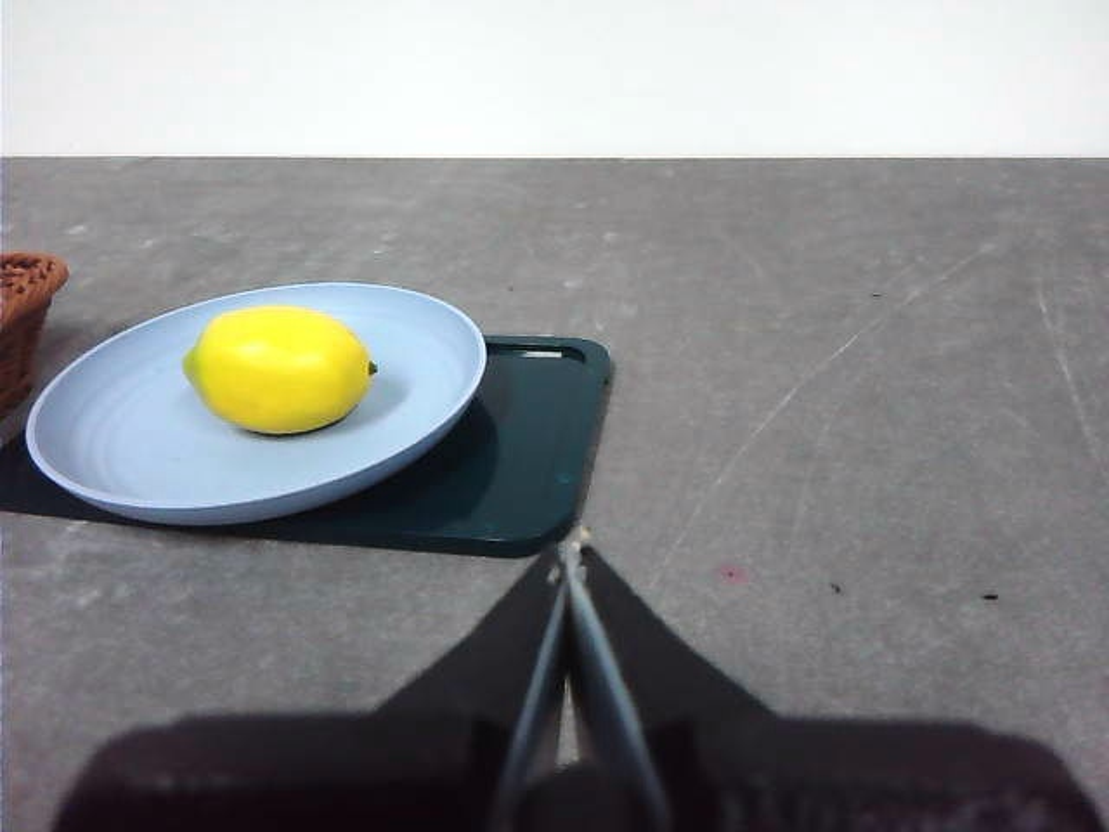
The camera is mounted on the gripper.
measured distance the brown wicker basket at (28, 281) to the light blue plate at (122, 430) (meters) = 0.096
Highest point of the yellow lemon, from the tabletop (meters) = 0.062
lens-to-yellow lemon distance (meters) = 0.331
